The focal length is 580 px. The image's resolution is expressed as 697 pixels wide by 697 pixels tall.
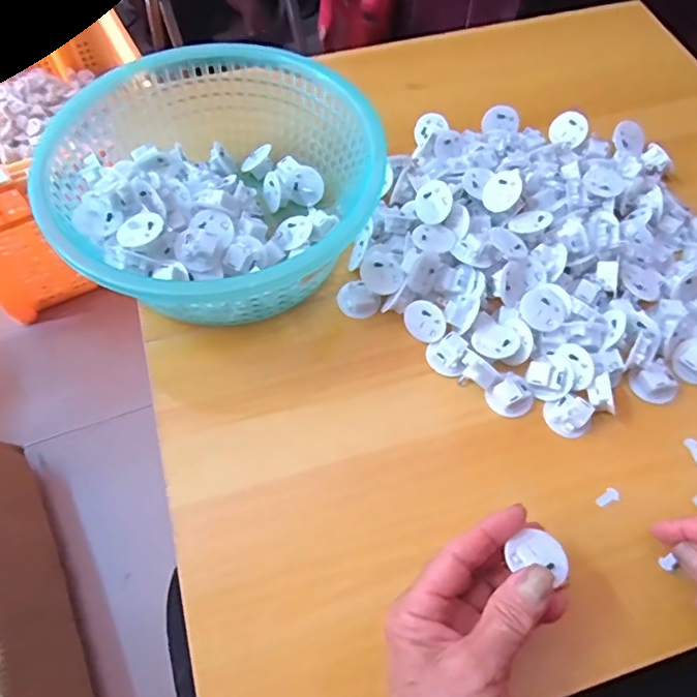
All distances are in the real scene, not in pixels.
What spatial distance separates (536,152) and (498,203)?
0.312 ft

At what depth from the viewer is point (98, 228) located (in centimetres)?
40.5

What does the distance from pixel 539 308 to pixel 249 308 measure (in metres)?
0.21

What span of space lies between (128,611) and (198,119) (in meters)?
0.69

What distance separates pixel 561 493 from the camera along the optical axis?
14.98 inches

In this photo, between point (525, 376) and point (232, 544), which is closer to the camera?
point (232, 544)

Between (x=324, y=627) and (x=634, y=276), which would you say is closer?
(x=324, y=627)

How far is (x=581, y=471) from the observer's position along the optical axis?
15.26 inches

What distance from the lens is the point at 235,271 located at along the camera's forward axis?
1.379ft

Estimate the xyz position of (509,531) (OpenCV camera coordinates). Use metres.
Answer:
(0.087, 0.099, 0.314)

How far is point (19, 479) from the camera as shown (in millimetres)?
830

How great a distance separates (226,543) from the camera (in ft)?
1.19

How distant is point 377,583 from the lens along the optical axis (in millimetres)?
363

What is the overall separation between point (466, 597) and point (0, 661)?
0.57 metres

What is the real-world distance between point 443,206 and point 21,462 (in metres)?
0.75

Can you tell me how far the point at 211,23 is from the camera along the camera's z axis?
4.809ft

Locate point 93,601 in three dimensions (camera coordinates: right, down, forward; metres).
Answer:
(-0.355, 0.352, 0.804)

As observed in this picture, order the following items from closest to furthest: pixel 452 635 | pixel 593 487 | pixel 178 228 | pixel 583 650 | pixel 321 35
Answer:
1. pixel 452 635
2. pixel 583 650
3. pixel 593 487
4. pixel 178 228
5. pixel 321 35

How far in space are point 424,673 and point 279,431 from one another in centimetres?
17.6

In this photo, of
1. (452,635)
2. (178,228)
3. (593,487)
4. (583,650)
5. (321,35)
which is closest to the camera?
(452,635)

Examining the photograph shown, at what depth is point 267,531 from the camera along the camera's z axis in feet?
1.22

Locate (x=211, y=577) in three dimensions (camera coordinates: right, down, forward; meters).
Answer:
(-0.084, 0.140, 0.353)

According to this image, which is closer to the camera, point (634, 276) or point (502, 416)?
point (502, 416)
